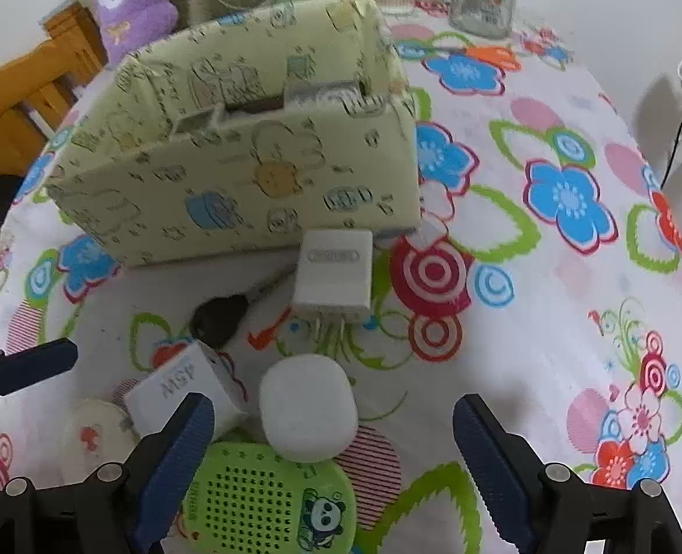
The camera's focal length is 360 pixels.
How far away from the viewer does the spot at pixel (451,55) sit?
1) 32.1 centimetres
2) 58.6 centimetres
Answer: 1) 32.1 centimetres
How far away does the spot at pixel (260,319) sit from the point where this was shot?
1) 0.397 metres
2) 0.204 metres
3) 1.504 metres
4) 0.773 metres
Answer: 2) 0.204 metres
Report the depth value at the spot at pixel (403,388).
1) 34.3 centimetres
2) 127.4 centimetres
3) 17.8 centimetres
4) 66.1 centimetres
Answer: 3) 17.8 centimetres
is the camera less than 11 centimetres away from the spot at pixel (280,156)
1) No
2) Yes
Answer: 1) No
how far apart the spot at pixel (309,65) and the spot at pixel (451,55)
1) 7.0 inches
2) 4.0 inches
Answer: 1) 7.0 inches
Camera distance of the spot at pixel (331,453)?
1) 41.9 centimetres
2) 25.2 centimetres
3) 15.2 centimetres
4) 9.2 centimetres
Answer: 3) 15.2 centimetres
